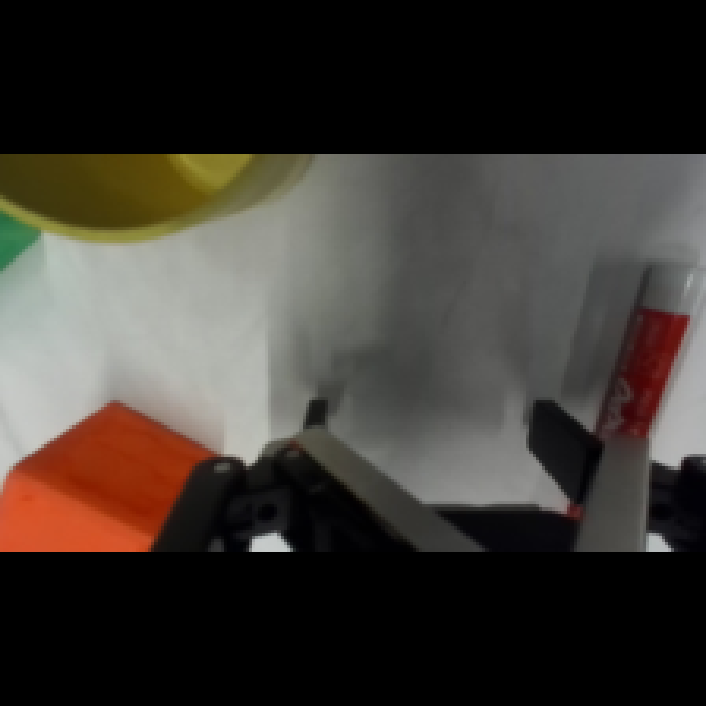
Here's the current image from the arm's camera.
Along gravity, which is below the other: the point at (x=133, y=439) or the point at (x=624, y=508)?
the point at (x=133, y=439)
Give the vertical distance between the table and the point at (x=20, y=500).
0.05m
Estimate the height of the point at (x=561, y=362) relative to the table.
0.00m
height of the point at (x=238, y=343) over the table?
0.00m
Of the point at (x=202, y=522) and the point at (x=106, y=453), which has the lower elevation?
the point at (x=106, y=453)
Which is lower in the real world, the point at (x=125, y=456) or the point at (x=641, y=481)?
the point at (x=125, y=456)
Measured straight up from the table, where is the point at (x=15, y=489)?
0.05m
